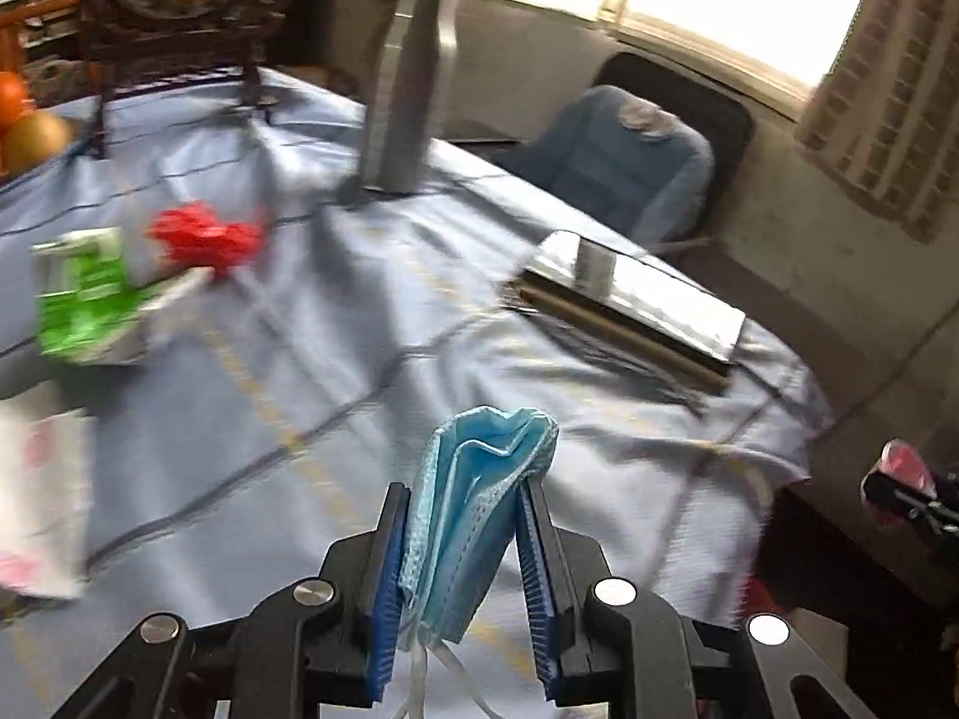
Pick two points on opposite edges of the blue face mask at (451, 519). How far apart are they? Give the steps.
Actual size: about 2.5 cm
Edge pixels: (410, 499), (506, 547)
Size in the image = sqrt((506 - 410)^2 + (547 - 499)^2) = 107 px
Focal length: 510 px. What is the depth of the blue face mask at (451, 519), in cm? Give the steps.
Depth = focal length * actual size / size in the image = 510 * 2.5 / 107 = 11.9 cm
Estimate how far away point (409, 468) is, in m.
0.226
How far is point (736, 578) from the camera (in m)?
0.206
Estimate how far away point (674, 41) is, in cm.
89.2
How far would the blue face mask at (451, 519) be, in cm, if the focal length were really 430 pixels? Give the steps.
Depth = focal length * actual size / size in the image = 430 * 2.5 / 107 = 10.0 cm
